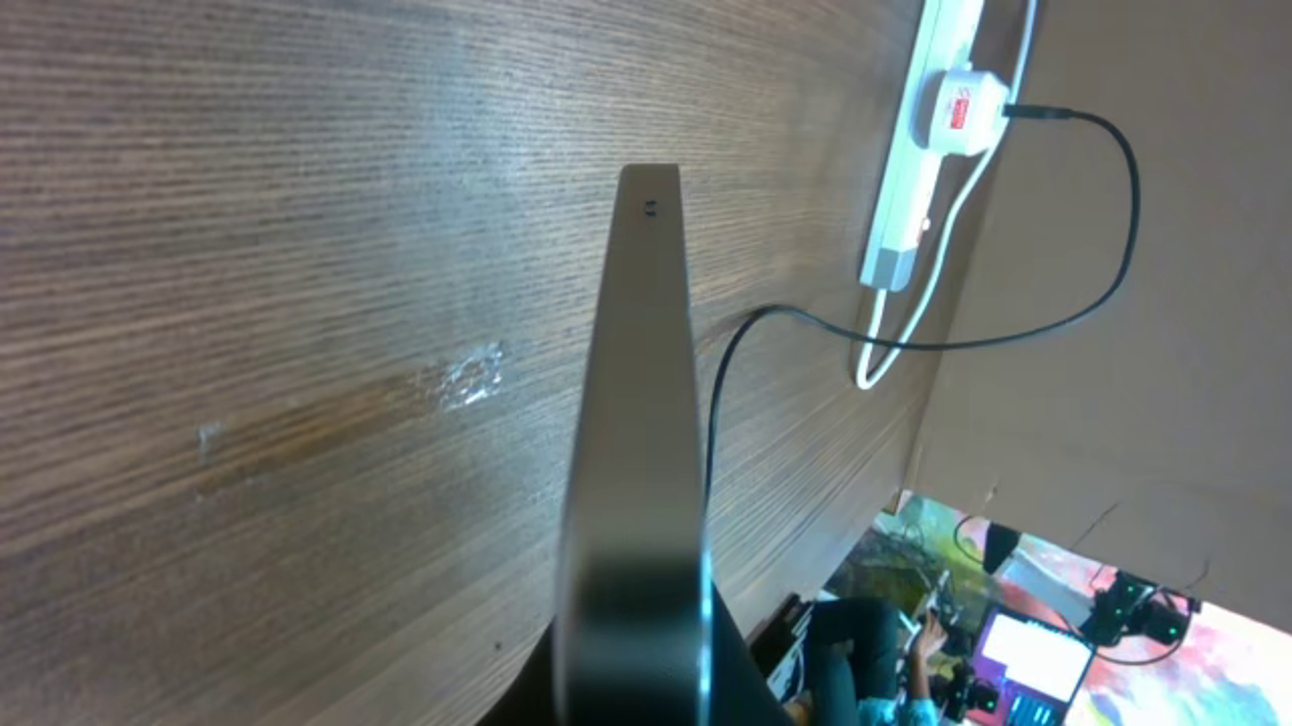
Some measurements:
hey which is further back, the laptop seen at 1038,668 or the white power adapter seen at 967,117 the laptop
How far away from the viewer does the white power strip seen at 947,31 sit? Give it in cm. 39.6cm
